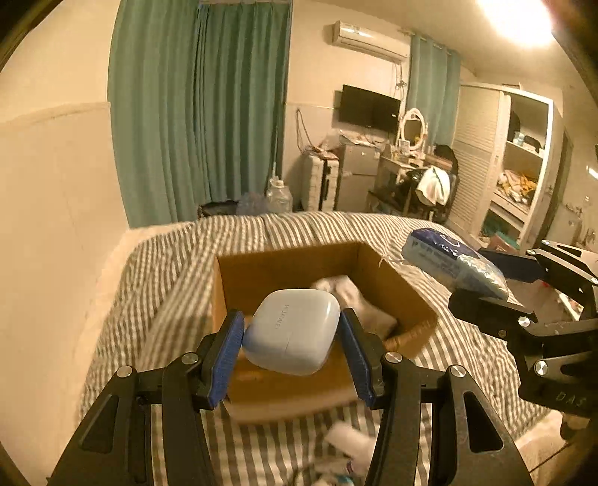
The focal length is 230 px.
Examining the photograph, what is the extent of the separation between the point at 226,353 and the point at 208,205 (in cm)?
247.0

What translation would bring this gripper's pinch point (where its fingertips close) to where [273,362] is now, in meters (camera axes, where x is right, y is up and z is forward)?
(-0.009, -0.015, -0.032)

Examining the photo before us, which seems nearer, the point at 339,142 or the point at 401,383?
the point at 401,383

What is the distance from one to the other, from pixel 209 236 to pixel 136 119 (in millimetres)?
852

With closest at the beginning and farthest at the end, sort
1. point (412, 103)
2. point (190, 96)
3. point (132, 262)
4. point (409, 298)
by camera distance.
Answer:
point (409, 298) → point (132, 262) → point (190, 96) → point (412, 103)

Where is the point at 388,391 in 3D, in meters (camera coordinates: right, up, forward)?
(0.035, -0.049, 0.067)

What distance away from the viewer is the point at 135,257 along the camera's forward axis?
60.8 cm

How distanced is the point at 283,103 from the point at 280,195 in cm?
105.6

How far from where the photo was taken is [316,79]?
6.062ft

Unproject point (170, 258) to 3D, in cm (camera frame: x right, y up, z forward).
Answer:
(-33.7, -0.8, 57.2)

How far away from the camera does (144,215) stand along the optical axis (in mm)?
1042

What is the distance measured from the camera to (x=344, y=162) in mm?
2016

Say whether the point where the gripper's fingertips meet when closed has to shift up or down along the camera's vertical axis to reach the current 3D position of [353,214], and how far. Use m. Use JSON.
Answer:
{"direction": "up", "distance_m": 0.193}

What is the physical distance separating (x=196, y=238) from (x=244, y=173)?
194.2 centimetres

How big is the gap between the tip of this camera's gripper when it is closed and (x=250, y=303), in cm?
21.1

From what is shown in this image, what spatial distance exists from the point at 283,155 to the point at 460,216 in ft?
7.559

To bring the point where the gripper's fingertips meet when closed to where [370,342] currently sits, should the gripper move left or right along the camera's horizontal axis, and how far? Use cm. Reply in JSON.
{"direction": "right", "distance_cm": 3.4}

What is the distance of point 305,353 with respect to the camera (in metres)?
0.095

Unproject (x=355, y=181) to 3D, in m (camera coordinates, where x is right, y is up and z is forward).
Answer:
(0.624, 0.738, 2.144)

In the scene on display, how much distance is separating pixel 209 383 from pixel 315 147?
90.16 inches

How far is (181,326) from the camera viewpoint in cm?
32.1

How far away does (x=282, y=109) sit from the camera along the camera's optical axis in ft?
6.598

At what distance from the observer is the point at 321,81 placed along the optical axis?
6.113ft

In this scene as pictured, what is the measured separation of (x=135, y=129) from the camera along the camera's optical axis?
0.818 meters

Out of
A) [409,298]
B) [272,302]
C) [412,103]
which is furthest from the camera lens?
[412,103]

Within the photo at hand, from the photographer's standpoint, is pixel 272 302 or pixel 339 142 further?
pixel 339 142

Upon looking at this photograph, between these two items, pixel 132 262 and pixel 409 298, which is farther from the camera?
pixel 132 262
